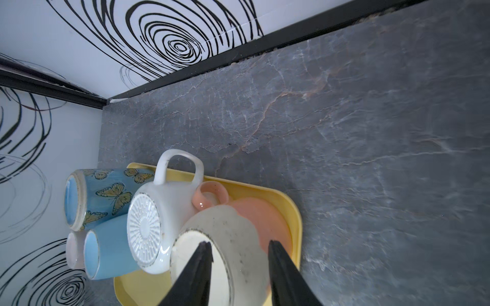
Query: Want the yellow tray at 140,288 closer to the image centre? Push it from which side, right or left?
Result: left
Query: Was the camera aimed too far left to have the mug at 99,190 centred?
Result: no
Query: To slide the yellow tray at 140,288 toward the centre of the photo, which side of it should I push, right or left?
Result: left
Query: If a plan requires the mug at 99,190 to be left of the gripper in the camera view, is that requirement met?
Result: yes
